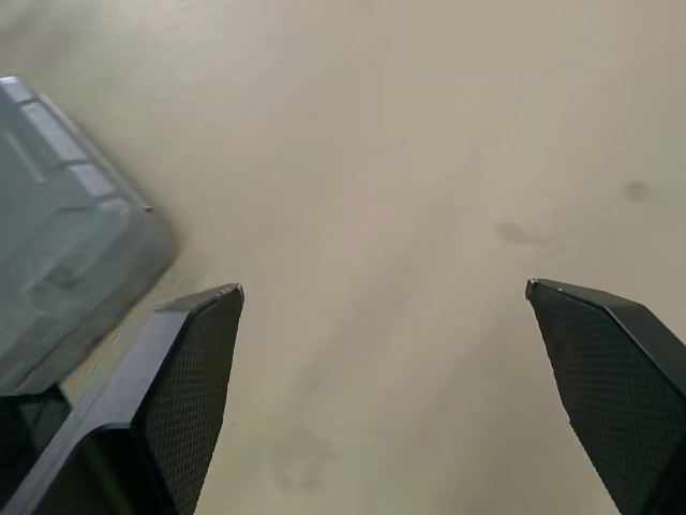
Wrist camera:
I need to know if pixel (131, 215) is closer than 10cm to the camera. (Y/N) N.
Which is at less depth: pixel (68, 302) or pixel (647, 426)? Pixel (647, 426).
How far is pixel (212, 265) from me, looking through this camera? Around 21.8cm.
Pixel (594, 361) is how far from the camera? Around 7.6cm.
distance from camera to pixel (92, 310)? Around 21.1cm.
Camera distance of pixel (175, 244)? Around 22.8cm.
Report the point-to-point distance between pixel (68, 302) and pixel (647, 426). Around 23.4cm.
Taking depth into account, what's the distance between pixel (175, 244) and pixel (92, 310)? Around 5.2cm.
